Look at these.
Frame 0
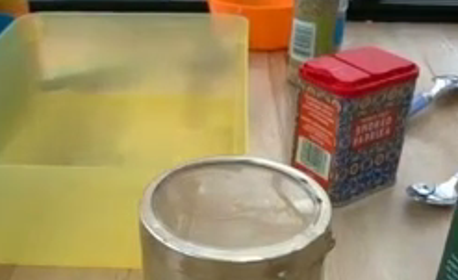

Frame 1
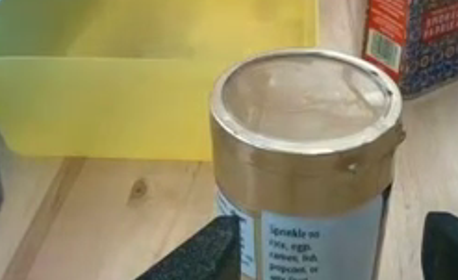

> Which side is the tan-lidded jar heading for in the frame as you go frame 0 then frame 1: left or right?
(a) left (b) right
b
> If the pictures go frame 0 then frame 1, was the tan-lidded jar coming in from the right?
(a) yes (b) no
b
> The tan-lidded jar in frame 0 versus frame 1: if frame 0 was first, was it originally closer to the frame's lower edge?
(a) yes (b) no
a
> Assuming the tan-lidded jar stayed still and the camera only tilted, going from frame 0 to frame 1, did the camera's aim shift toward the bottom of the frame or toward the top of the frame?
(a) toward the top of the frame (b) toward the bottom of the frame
b
